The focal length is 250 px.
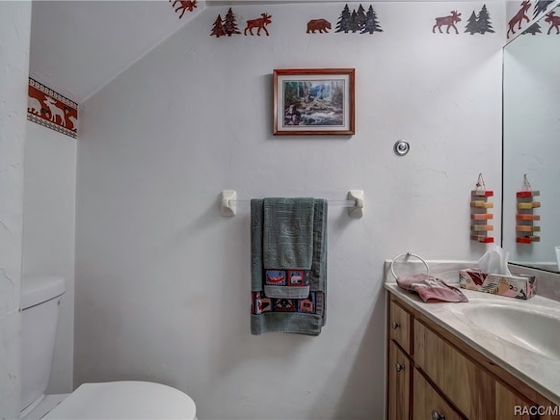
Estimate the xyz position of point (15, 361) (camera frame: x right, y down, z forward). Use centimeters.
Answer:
(-34, 19, 31)

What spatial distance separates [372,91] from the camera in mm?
1280

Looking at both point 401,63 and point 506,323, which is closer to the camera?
point 506,323

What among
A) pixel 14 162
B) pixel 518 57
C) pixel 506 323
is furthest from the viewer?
pixel 518 57

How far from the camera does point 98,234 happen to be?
130cm

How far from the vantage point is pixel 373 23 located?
1.28m

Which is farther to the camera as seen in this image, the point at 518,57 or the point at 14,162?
the point at 518,57

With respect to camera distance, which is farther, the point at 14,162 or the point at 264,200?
the point at 264,200

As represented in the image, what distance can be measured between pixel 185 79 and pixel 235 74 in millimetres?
262

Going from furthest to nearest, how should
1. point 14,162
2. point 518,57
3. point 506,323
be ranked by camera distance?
1. point 518,57
2. point 506,323
3. point 14,162

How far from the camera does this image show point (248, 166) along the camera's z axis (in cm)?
129

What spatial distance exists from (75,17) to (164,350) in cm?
155

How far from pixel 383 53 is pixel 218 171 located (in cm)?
103

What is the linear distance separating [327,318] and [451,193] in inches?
34.9

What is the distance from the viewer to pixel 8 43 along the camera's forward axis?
0.96 feet

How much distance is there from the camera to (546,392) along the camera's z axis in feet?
1.70

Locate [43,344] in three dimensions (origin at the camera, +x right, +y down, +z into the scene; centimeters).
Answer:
(-99, 56, 103)

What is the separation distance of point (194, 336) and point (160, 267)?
39cm

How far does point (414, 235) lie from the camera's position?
1283mm

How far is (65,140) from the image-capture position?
1.24m

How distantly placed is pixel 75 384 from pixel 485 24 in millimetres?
2790

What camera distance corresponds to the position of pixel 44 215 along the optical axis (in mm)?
1149

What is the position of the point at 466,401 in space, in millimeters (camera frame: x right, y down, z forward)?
(518, 534, 715)
